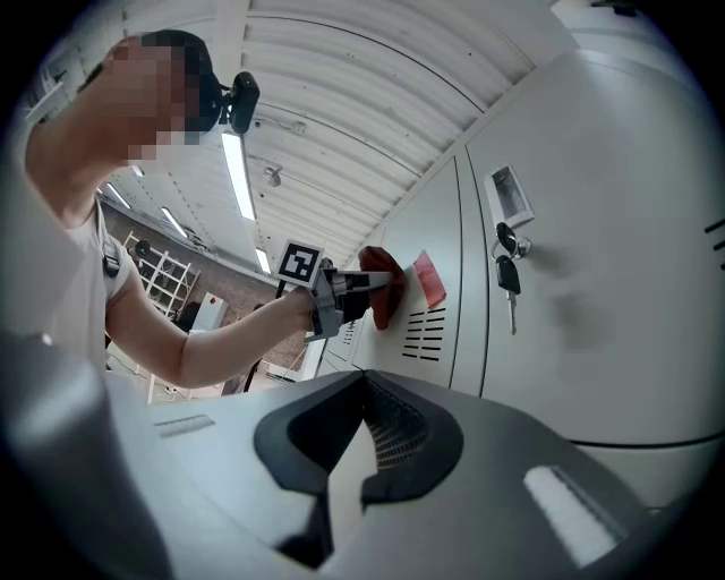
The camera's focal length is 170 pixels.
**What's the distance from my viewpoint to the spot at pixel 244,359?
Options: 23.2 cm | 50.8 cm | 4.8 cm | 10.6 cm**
23.2 cm

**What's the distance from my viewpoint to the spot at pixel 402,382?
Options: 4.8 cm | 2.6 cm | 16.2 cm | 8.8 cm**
8.8 cm

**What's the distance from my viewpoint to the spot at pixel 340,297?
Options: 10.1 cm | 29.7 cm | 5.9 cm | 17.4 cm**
29.7 cm

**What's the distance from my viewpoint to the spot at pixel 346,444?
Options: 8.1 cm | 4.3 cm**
8.1 cm

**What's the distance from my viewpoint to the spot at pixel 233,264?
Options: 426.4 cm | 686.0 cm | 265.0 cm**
426.4 cm

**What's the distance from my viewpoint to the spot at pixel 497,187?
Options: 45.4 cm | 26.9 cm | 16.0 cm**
16.0 cm

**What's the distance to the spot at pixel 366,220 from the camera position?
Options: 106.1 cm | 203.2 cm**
203.2 cm

